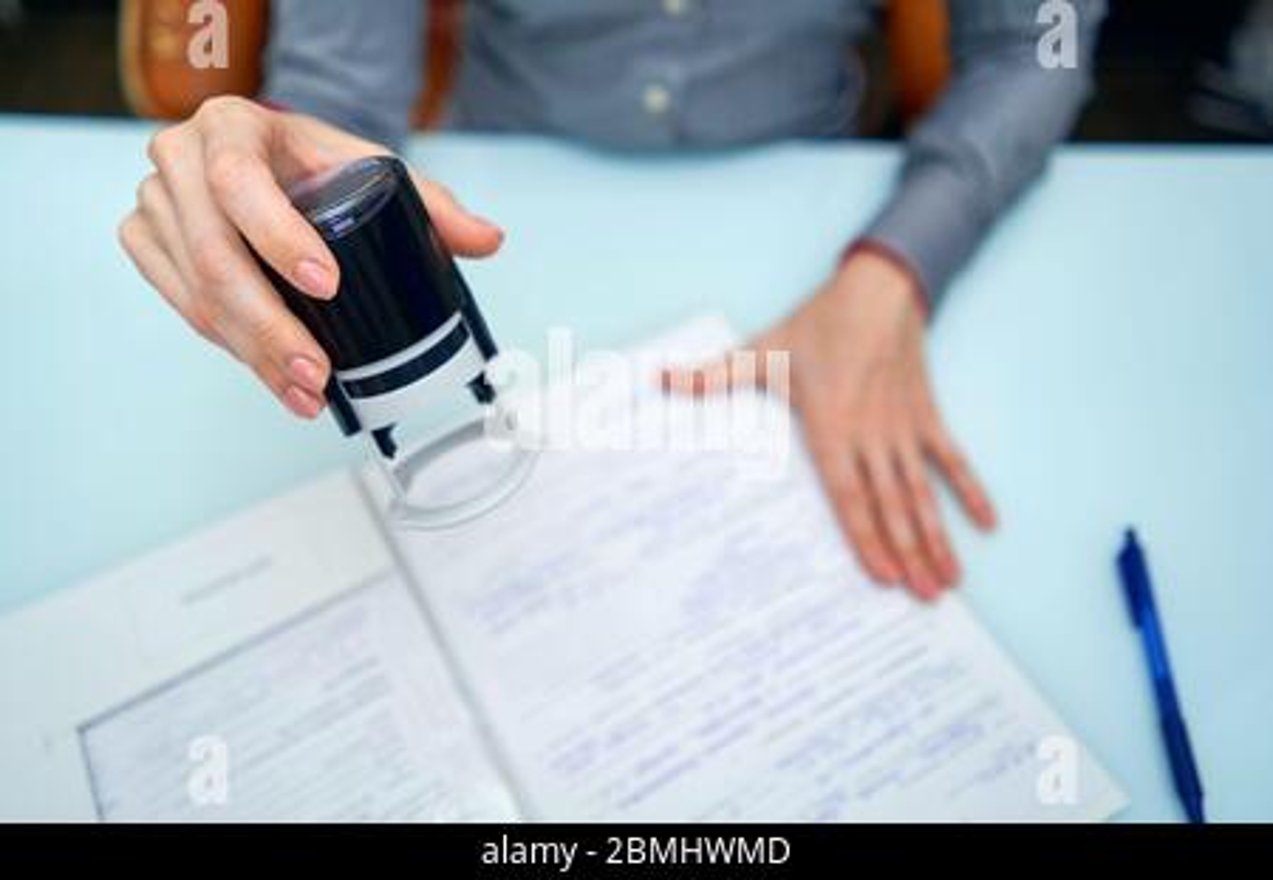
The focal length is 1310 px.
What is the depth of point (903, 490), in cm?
54.5
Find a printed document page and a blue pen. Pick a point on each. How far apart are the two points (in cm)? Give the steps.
Printed document page: pixel (731, 652), depth ≈ 50.8 cm
Blue pen: pixel (1161, 674), depth ≈ 49.7 cm
Difference across the image ≈ 16.3 cm
Depth difference = 50.8 - 49.7 = 1.1 cm
Total distance = √(difference across the image² + depth difference²) = √(16.3² + 1.1²) = 16.3 cm
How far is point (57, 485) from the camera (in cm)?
54.9
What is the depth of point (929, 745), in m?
0.491
